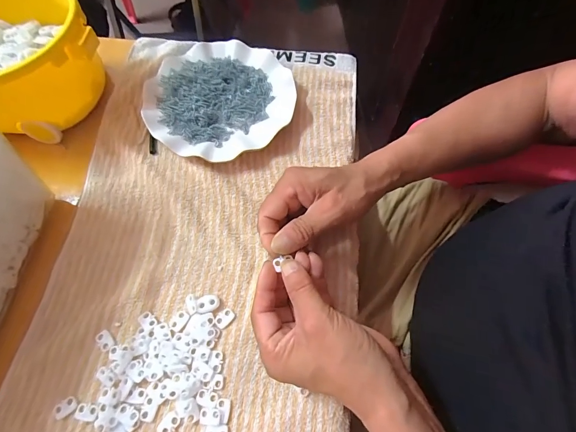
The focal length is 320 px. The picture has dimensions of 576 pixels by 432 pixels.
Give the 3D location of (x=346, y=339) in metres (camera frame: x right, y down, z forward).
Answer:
(0.040, 0.085, 0.222)

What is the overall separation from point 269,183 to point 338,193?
0.114 m

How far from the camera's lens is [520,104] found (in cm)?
33.1

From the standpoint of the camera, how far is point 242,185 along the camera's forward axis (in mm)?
367

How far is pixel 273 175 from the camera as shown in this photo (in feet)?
1.226

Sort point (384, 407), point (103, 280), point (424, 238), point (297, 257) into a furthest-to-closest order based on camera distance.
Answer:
point (424, 238)
point (103, 280)
point (297, 257)
point (384, 407)

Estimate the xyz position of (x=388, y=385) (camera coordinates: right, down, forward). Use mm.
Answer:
(67, 113, 216)

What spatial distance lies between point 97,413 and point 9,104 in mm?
311

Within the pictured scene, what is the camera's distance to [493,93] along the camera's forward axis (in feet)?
1.123

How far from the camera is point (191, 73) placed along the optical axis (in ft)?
1.362

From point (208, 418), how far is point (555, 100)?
434mm

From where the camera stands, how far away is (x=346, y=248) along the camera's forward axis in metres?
0.335

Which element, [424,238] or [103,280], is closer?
[103,280]

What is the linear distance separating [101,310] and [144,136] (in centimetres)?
20.5

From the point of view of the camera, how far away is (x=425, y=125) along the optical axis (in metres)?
0.333

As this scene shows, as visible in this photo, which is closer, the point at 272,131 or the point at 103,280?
the point at 103,280

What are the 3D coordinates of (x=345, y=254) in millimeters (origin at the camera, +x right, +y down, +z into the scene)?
(60, 40, 332)

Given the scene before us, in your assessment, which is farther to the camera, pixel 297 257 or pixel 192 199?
pixel 192 199

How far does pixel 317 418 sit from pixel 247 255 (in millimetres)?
157

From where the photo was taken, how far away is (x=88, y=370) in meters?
0.286

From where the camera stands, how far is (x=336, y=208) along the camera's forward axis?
10.60 inches

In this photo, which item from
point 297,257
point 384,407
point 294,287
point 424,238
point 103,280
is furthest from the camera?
point 424,238

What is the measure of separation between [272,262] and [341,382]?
4.18 inches
